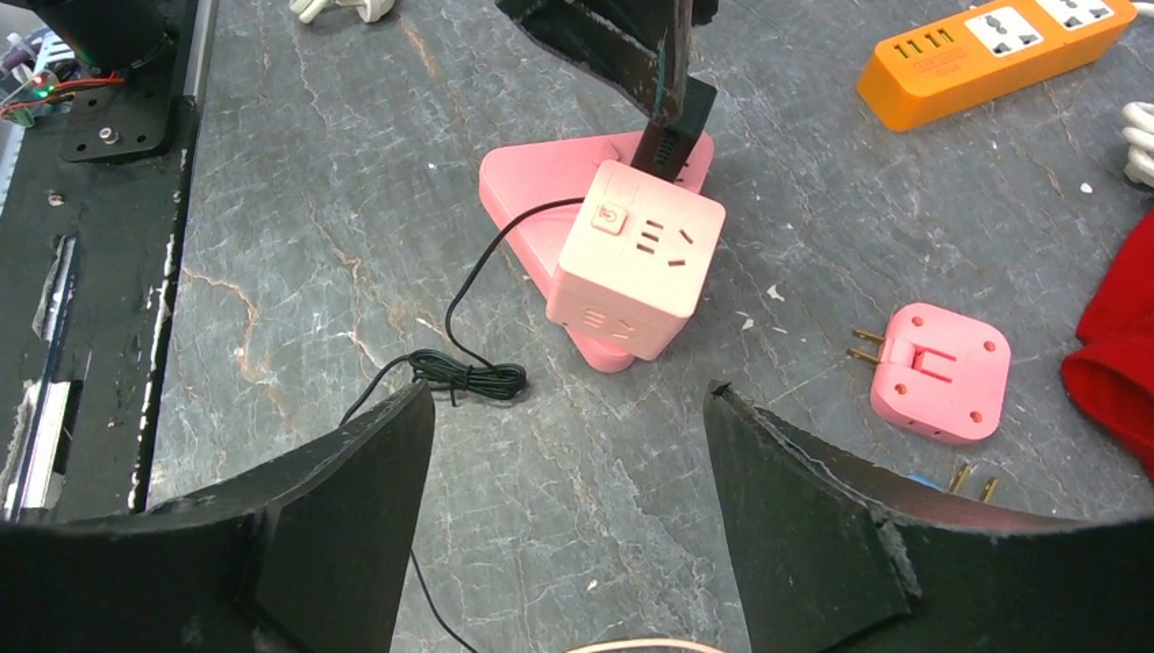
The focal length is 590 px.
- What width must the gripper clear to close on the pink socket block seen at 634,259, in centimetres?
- 5.8cm
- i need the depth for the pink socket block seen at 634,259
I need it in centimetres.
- 24.1cm
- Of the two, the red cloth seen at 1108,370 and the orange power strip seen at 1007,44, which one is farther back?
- the orange power strip
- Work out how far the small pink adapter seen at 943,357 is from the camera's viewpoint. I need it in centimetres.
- 29.5cm
